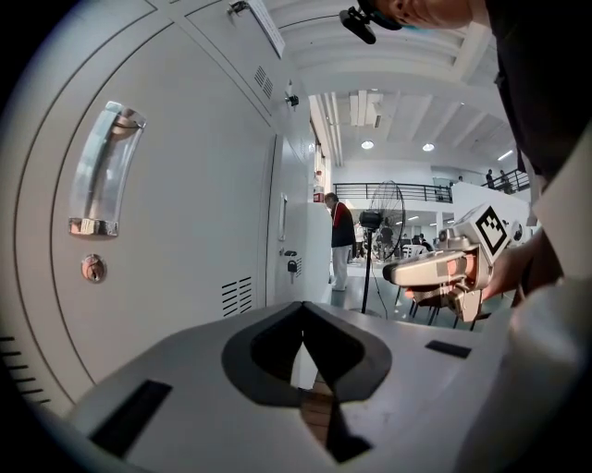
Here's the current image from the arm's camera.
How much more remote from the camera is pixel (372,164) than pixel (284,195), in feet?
Approx. 15.1 feet.
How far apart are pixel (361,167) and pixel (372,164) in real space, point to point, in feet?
Approx. 1.5 feet.
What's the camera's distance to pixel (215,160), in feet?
Approx. 0.5 feet.
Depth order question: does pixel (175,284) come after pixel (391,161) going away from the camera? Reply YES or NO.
NO.
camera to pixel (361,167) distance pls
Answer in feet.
Approx. 17.1 feet.
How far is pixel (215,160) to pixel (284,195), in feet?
Approx. 0.6 feet.
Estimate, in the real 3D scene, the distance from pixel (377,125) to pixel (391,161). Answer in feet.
Approx. 4.9 feet.
